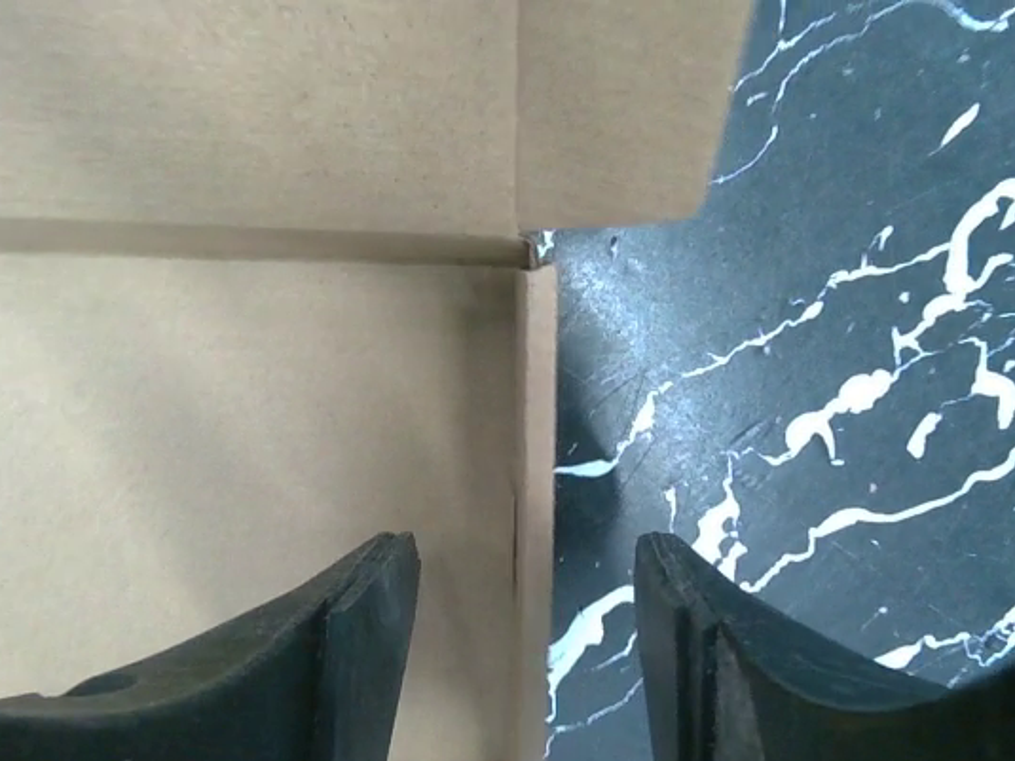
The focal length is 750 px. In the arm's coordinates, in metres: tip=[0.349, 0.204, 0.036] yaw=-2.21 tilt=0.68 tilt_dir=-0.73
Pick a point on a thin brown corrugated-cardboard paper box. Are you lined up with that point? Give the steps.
Thin brown corrugated-cardboard paper box: at (253, 314)
Going straight down, the gripper lands at: (520, 546)
Error right in the picture ≈ -0.052 m
Error up in the picture ≈ 0.045 m
Picture right, in the arm's axes = (cos(yaw), sin(yaw)) = (cos(-2.21), sin(-2.21)) = (-0.597, -0.803)
Picture up, in the arm's axes = (-sin(yaw), cos(yaw)) = (0.803, -0.597)
Move = error right · picture right + error up · picture up = -0.052 · (-0.597, -0.803) + 0.045 · (0.803, -0.597) = (0.067, 0.015) m
New position = tip + move = (0.349, 0.204) + (0.067, 0.015) = (0.416, 0.219) m
Distance to move = √(0.067² + 0.015²) = 0.069 m
Lined up (within 0.02 m)? 0.069 ≥ 0.02, so no
